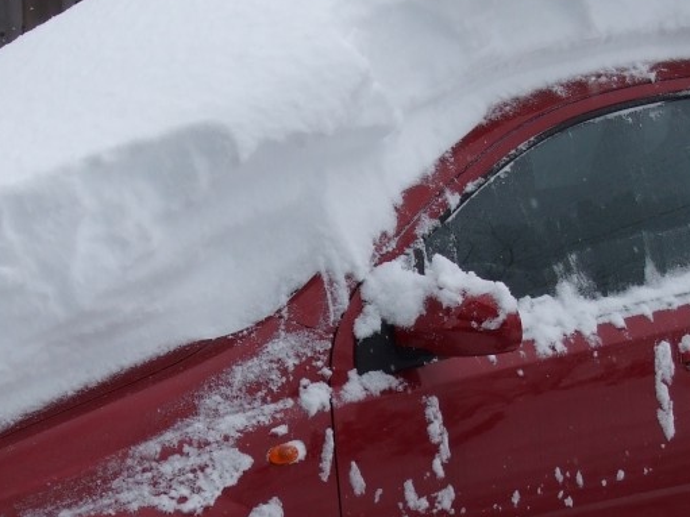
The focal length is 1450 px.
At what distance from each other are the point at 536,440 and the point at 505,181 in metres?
0.57

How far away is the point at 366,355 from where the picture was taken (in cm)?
298

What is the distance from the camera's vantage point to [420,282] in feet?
9.70

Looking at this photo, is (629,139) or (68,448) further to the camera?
(629,139)

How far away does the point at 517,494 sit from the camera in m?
3.14

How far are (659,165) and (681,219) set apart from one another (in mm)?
139

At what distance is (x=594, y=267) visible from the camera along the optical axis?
330 centimetres

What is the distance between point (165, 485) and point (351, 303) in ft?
1.77

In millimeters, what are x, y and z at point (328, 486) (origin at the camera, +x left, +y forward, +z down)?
(33, 2920, 461)

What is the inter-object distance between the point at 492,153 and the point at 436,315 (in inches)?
17.5

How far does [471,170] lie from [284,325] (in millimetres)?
560

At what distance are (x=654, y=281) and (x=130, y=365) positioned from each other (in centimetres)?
128

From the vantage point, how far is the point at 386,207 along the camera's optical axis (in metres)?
3.06

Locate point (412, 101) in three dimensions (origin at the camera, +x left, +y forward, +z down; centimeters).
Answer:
(-15, 314, -34)

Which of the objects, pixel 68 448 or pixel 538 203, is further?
pixel 538 203

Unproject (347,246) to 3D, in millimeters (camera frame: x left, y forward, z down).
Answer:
(-6, 2977, -24)

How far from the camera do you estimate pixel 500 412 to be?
3109 mm

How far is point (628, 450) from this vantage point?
328cm

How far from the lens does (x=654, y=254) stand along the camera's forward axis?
339 centimetres

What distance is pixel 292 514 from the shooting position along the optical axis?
2879mm
